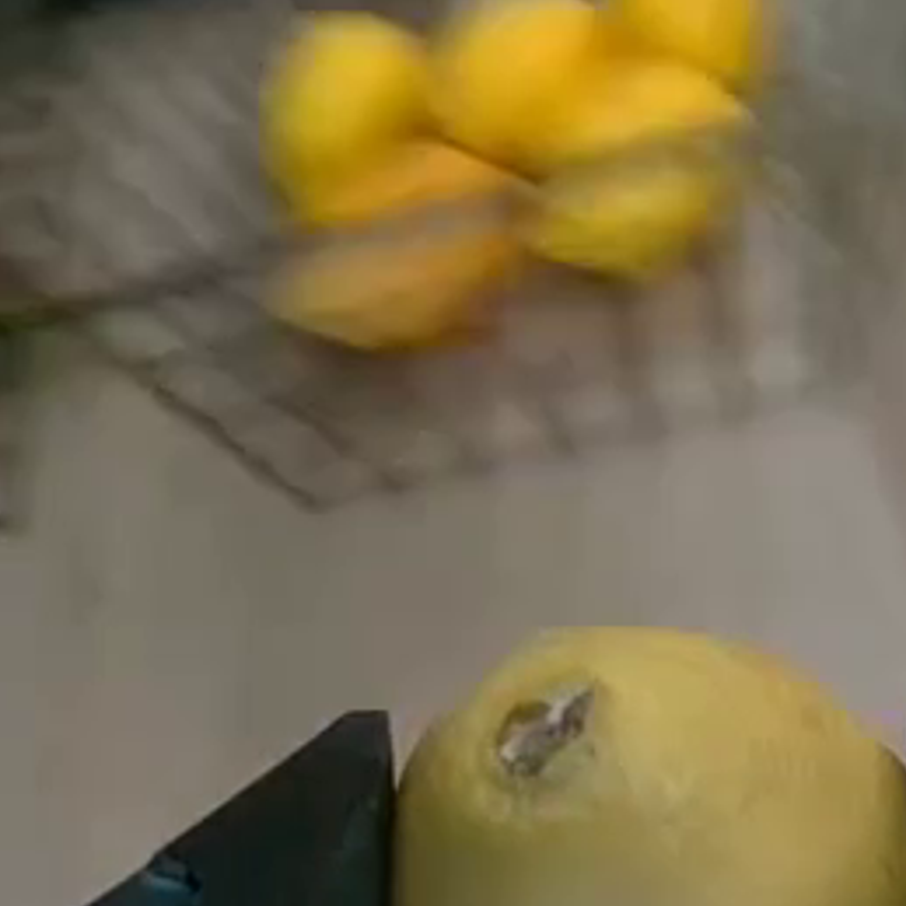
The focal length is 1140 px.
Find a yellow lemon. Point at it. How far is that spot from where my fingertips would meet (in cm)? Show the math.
Where the fingertips would meet: pixel (648, 773), depth ≈ 10.9 cm
Yellow lemon: pixel (348, 78), depth ≈ 36.0 cm
Ahead = object depth - fingertip depth = 36.0 - 10.9 = 25.1 cm
Right of the fingertips ≈ -7.1 cm
Down from the fingertips ≈ -17.7 cm
Total distance = √(ahead² + right² + down²) = √(25.1² + (-7.1)² + (-17.7)²) = 31.5 cm
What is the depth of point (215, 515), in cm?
35.3
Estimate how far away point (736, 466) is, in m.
0.316
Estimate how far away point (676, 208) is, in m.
0.330
